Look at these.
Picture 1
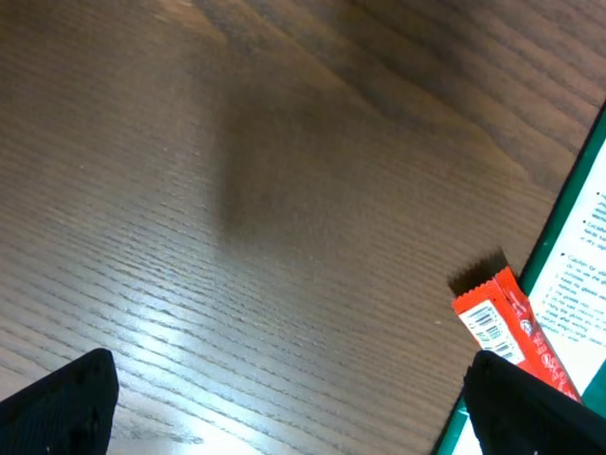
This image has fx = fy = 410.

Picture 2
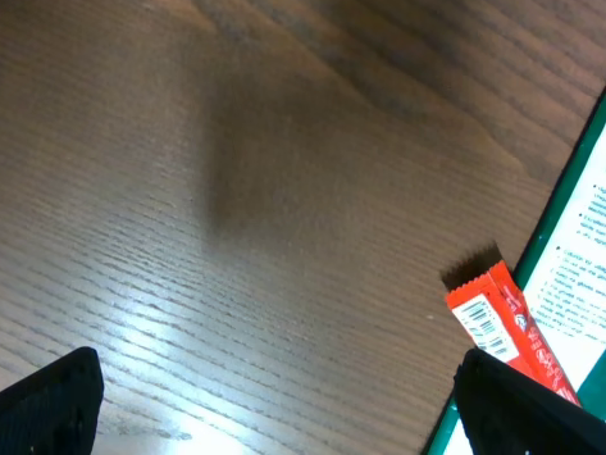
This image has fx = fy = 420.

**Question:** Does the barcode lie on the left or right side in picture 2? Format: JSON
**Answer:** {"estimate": "right"}

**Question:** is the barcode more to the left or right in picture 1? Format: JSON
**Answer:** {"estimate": "right"}

